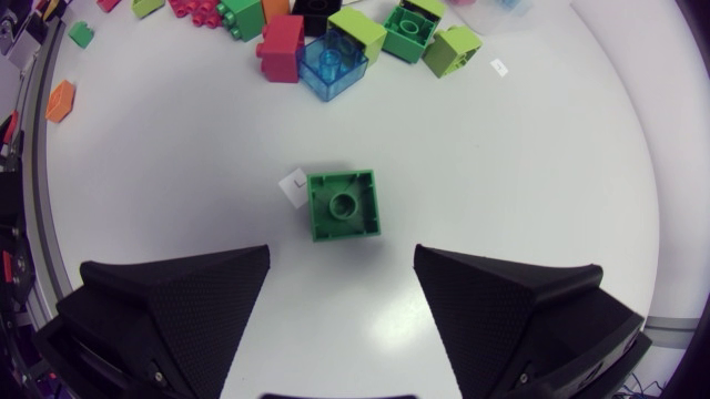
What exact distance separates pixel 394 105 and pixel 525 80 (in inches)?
5.73

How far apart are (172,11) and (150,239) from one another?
0.671 feet

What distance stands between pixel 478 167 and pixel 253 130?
14.6cm

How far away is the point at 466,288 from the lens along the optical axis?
0.065 metres

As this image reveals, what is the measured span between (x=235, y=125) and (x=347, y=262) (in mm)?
104

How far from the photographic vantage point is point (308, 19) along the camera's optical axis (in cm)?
13.6

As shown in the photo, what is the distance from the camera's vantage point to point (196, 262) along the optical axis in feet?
0.207

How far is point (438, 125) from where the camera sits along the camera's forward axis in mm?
153

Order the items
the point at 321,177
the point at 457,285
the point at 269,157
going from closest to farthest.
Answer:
the point at 457,285, the point at 321,177, the point at 269,157

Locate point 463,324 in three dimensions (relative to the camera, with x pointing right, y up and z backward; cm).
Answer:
(3.7, -4.3, -6.4)

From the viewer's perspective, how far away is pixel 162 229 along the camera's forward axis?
124 mm

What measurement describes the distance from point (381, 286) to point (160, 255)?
13.5cm

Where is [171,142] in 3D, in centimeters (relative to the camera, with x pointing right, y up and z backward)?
(-11.2, 2.9, -13.4)

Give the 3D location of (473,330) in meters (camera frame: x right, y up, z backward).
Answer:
(0.037, -0.042, -0.058)

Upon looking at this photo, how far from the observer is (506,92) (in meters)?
0.167

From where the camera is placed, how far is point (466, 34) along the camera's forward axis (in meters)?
0.134

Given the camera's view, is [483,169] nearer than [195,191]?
No

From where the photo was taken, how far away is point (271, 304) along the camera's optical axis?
0.411 feet

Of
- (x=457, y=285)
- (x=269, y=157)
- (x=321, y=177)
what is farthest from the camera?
(x=269, y=157)

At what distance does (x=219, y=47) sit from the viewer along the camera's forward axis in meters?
0.148

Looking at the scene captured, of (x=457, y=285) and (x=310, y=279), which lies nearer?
(x=457, y=285)

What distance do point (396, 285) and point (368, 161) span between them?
0.241 feet

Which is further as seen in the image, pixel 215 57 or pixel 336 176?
pixel 215 57
